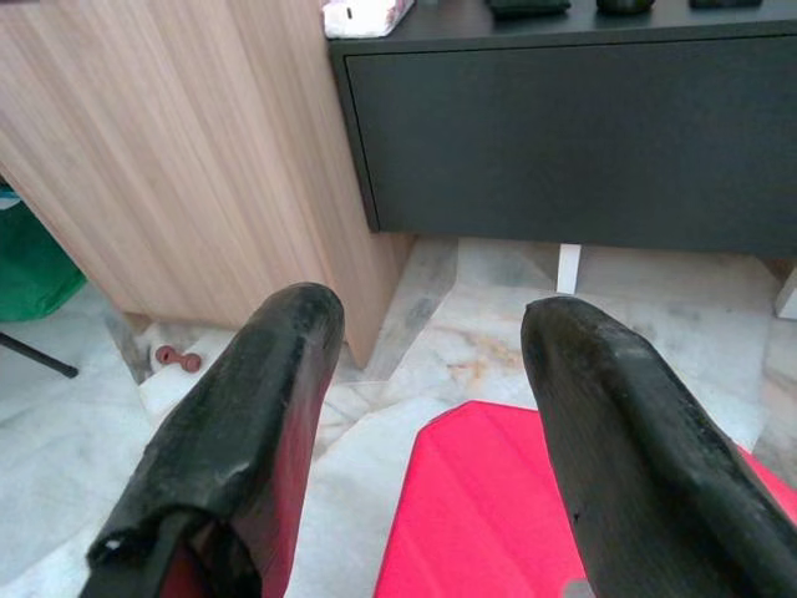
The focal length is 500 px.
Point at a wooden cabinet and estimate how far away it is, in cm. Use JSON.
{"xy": [161, 161], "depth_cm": 72.5}
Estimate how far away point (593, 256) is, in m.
1.114
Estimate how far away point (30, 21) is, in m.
0.608
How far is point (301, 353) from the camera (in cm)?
7.3
